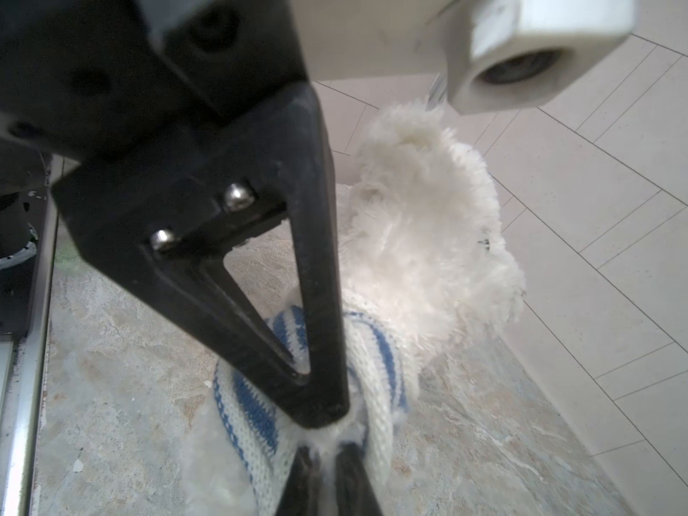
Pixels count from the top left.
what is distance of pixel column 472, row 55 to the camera about 3.2 in
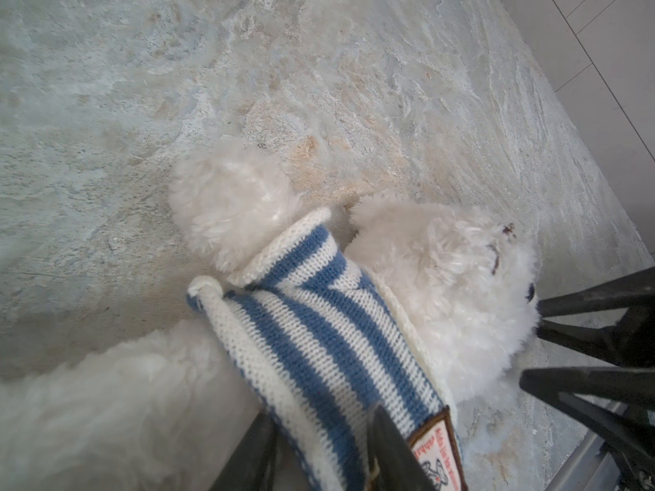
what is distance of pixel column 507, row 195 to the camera about 13.7 in
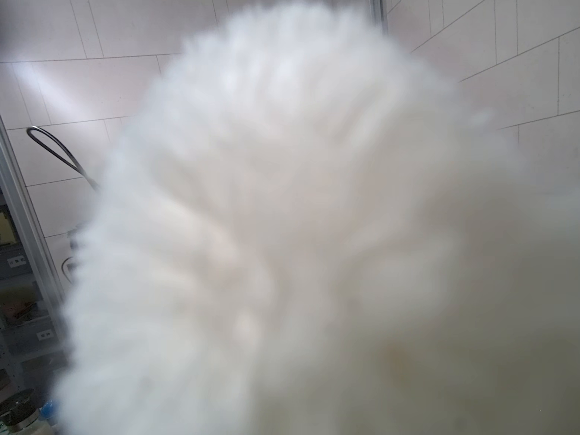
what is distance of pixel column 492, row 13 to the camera about 22.0 in
